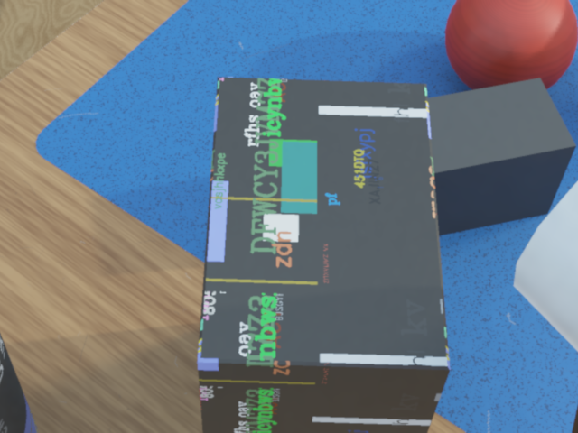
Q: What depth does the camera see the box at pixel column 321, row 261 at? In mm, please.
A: 298 millimeters
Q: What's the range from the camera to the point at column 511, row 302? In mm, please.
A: 479 millimeters
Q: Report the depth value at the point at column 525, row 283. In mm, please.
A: 253 millimeters
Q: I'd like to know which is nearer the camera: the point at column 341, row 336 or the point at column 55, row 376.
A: the point at column 341, row 336
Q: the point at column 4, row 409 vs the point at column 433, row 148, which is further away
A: the point at column 433, row 148
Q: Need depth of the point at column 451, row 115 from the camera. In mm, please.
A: 472 millimeters
